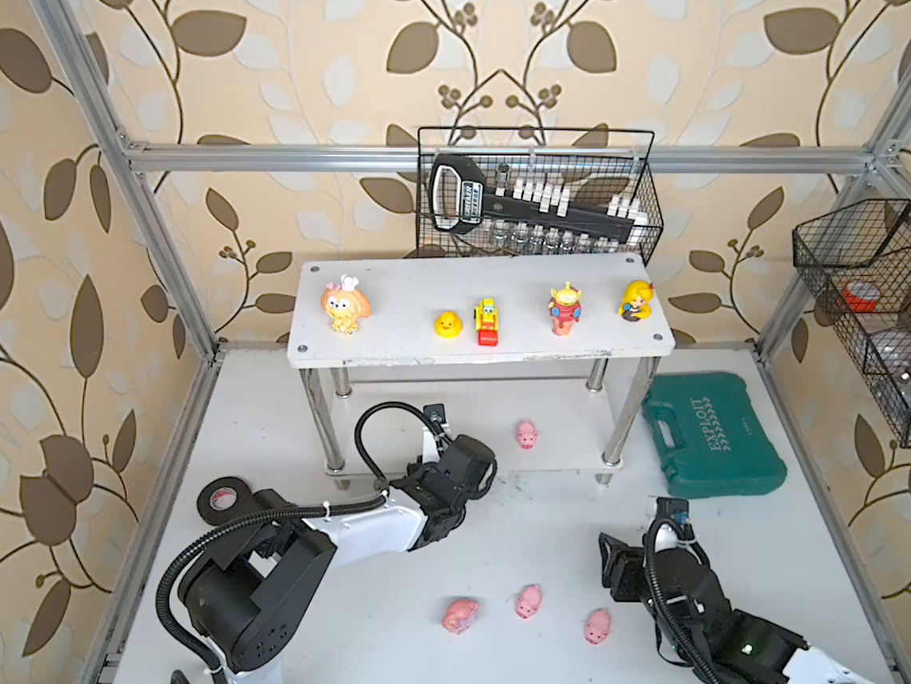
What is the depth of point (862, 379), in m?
0.759
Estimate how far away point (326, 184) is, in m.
0.982
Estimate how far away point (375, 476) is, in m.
0.778
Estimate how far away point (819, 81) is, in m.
0.851
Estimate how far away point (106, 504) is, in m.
0.930
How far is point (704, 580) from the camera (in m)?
0.598
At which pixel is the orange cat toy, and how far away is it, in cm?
(344, 306), 72.5 cm
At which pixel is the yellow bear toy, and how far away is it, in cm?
(636, 305), 76.0 cm
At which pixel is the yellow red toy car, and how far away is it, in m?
(486, 312), 0.750 m
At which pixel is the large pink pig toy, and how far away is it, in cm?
(462, 613), 82.8 cm
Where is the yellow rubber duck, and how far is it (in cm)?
(448, 324), 73.9 cm
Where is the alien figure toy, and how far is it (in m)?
(565, 307), 0.719 m
